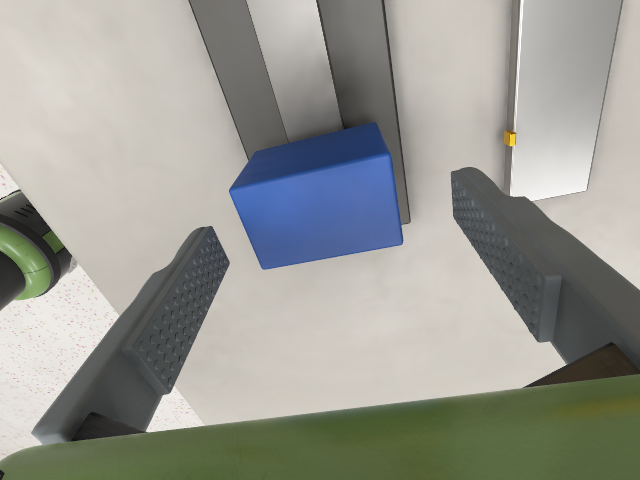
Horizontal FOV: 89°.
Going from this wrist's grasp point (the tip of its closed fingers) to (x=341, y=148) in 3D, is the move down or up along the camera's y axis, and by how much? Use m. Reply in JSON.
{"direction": "up", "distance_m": 0.033}

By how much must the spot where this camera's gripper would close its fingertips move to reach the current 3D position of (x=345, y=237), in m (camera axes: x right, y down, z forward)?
(0.007, 0.007, 0.003)

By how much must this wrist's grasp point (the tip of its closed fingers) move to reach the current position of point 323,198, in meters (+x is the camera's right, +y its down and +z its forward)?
(-0.003, -0.010, -0.007)

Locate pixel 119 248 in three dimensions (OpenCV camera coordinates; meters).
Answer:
(-0.165, 0.007, 0.269)

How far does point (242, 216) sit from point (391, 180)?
66 mm

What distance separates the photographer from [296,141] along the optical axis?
17.9 cm

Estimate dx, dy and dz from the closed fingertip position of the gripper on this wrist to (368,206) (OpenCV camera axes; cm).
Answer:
(1.6, -0.6, -0.5)

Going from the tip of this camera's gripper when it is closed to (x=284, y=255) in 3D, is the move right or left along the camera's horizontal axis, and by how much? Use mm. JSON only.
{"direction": "left", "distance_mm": 21}

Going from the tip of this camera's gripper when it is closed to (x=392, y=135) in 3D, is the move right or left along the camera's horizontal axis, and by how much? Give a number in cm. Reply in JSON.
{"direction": "right", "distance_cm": 4.1}

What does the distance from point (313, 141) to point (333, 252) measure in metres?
0.060

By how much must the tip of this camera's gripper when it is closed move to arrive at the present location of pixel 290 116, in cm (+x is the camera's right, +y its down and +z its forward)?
(-2.1, -6.2, 4.0)

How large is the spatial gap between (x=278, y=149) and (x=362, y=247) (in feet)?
0.230

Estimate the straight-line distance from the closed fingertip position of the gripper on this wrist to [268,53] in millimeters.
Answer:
96

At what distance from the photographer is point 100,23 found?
18.6 cm

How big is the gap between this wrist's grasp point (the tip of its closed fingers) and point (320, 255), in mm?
19

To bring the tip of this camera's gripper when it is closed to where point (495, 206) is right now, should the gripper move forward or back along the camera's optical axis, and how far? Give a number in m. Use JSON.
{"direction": "back", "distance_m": 0.044}

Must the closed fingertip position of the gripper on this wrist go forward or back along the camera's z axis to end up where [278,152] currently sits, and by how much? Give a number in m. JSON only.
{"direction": "forward", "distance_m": 0.023}

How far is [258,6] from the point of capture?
15.9cm

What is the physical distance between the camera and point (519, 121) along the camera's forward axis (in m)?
0.195

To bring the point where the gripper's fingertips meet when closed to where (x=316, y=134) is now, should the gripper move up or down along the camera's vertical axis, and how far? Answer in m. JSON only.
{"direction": "up", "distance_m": 0.053}
